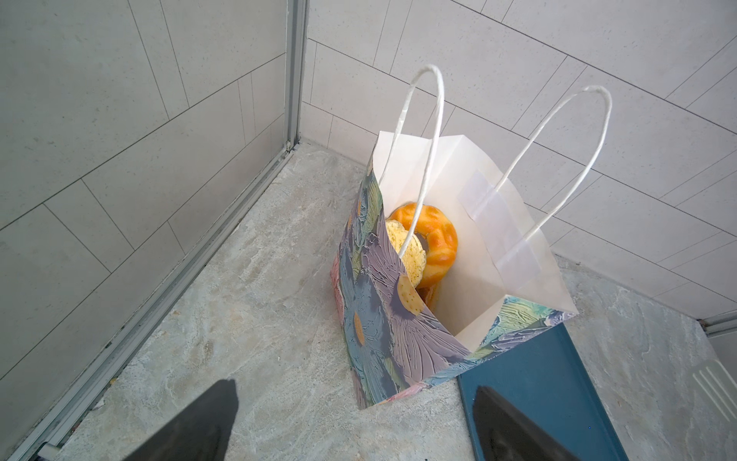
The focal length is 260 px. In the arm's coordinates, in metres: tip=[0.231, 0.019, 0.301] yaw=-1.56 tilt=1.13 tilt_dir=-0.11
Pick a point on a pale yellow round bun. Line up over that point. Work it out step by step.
Pale yellow round bun: at (415, 256)
Where the gripper would land: (292, 436)
Gap right in the image ≈ 0.119 m
Gap up in the image ≈ 0.172 m
Image right, in the arm's axes = (cos(yaw), sin(yaw)) = (cos(-1.56), sin(-1.56)) = (0.011, -1.000)
Image up, in the arm's axes = (-sin(yaw), cos(yaw)) = (1.000, 0.011)
Move = gap right × image right + gap up × image up = 0.119 × (0.011, -1.000) + 0.172 × (1.000, 0.011) = (0.173, -0.117) m
Target = tip + move = (0.231, 0.019) + (0.173, -0.117) = (0.404, -0.098) m
Distance to move = √(0.173² + (-0.117)²) = 0.209 m
Already lined up (within 0.02 m)? 0.209 ≥ 0.02, so no
